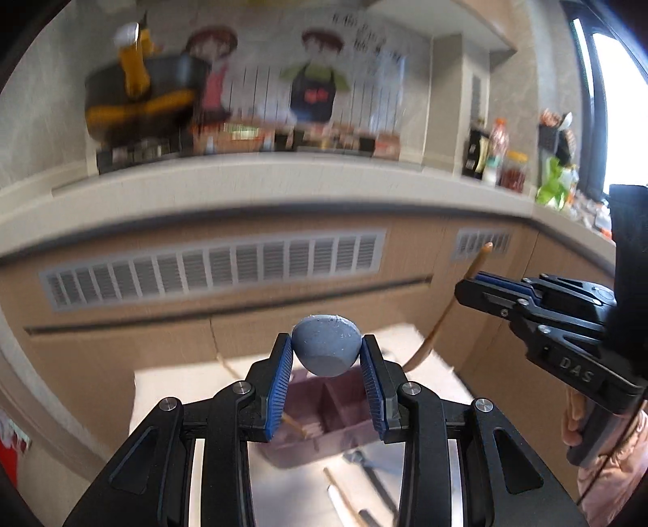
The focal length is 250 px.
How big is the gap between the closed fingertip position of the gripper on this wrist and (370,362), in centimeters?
3.8

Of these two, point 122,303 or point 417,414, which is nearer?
point 417,414

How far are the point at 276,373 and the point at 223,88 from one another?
869 millimetres

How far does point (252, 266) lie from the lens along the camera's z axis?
0.337 m

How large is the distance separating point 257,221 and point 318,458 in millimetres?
320

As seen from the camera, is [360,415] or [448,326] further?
[448,326]

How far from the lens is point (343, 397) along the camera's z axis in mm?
320

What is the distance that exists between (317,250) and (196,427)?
0.316 meters

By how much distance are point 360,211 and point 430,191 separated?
0.122 meters

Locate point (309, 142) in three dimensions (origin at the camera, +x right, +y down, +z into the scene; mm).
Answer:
(-36, -302, 513)

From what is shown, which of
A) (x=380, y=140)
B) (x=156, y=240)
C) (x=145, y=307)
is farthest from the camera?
(x=380, y=140)

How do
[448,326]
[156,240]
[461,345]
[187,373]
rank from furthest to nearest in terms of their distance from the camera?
[461,345] → [448,326] → [187,373] → [156,240]

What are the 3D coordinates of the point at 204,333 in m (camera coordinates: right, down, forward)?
(-0.194, 0.096, 0.360)

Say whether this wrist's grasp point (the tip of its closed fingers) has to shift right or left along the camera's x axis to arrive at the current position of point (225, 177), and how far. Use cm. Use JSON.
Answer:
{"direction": "left", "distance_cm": 10.9}

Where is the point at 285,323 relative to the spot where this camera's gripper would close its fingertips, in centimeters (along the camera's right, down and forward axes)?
(-6.6, 4.8, 28.0)

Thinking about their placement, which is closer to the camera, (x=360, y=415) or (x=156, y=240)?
(x=156, y=240)

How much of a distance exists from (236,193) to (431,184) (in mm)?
289

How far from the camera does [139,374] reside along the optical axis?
32.8 cm

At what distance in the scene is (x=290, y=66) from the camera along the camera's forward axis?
0.624m

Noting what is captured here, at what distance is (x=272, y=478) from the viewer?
9.14 inches

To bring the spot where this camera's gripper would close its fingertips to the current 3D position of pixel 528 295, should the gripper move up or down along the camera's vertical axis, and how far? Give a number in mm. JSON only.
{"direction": "up", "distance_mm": 19}

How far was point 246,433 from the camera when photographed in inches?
2.51

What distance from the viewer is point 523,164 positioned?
64.2 cm

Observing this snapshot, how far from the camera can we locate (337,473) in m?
0.248

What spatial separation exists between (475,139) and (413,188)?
2.311 ft

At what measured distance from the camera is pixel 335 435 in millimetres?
218

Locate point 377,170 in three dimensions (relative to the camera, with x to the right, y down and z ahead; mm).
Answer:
(70, -139, 308)
